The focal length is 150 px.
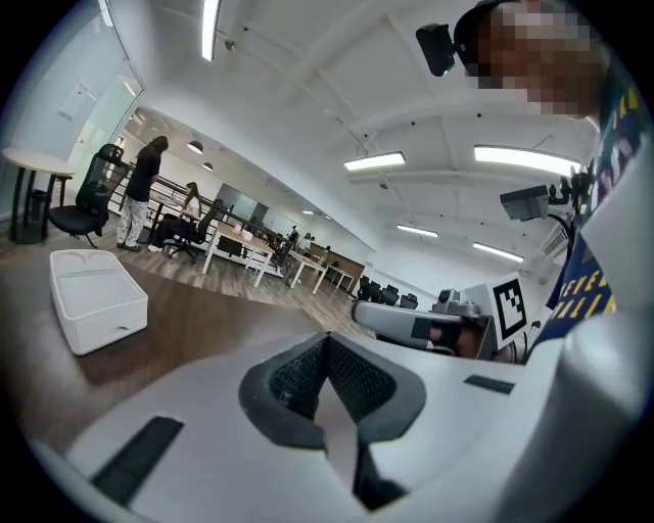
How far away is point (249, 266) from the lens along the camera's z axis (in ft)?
10.725

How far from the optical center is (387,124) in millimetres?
2053

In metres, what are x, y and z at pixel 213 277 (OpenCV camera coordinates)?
(-1.749, 0.284, 2.039)

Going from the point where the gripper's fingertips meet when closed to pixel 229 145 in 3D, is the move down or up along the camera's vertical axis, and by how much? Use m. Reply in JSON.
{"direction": "up", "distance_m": 2.234}

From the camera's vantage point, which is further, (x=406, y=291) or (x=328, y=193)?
(x=406, y=291)

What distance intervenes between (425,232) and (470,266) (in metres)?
1.871

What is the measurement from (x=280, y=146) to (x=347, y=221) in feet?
8.953

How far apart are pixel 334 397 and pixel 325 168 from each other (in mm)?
4272

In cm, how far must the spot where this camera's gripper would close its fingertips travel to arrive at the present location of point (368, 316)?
4.5

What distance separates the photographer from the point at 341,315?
11.014 feet

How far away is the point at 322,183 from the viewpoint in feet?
12.285

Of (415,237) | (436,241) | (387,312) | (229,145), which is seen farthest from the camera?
(415,237)

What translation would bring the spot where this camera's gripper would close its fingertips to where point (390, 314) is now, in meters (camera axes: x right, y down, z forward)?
(0.052, -0.001, 0.025)

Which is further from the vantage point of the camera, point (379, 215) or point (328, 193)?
point (379, 215)

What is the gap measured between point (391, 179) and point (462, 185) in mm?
1569

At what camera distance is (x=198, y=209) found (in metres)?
2.013

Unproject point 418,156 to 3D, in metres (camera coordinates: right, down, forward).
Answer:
(1.719, -1.935, 2.358)

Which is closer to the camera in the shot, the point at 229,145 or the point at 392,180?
the point at 229,145

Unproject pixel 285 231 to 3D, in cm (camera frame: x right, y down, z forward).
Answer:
(-164.6, -108.4, 590.0)

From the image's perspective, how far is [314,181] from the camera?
3600mm

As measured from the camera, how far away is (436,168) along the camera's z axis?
7.631 ft

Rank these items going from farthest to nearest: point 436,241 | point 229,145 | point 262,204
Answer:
point 262,204
point 436,241
point 229,145

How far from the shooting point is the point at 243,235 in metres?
2.272

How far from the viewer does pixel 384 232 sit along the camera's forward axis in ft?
18.989

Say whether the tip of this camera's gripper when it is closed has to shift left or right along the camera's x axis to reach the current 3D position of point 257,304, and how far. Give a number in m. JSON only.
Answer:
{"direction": "left", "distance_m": 0.336}

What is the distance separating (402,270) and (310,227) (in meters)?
3.835

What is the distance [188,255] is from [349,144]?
380.8 centimetres
